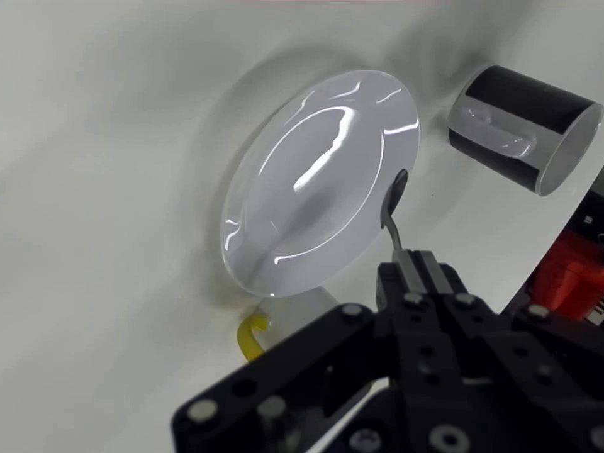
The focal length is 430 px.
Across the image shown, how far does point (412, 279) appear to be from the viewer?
0.138 metres

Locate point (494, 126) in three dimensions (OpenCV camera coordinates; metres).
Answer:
(0.165, -0.086, 0.360)

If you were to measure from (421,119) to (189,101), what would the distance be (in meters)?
0.219

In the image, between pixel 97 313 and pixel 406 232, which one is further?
pixel 406 232

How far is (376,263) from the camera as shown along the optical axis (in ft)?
1.534

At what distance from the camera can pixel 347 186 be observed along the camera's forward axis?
0.352 m

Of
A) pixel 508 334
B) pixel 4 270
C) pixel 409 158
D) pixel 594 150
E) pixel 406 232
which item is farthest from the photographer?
pixel 594 150

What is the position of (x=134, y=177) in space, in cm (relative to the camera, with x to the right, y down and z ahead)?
(-8.9, -2.6, 23.6)

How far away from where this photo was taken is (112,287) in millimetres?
267

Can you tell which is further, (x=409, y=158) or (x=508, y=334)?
(x=409, y=158)

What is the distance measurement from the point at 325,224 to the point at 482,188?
11.14 inches

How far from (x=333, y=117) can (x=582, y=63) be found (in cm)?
42.6

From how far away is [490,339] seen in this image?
0.099 m

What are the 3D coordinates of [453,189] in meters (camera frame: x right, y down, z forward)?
(0.175, -0.043, 0.488)

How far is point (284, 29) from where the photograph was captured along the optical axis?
0.793 feet

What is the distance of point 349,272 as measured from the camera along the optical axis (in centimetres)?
44.1

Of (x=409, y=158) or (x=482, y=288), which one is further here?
(x=482, y=288)

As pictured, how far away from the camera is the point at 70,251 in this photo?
23.8 centimetres

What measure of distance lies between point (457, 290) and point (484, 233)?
55.3 cm

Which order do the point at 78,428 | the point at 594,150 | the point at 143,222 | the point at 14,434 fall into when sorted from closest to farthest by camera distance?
the point at 143,222 < the point at 14,434 < the point at 78,428 < the point at 594,150

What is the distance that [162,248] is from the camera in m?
0.274

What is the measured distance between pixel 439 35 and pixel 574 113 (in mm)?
126
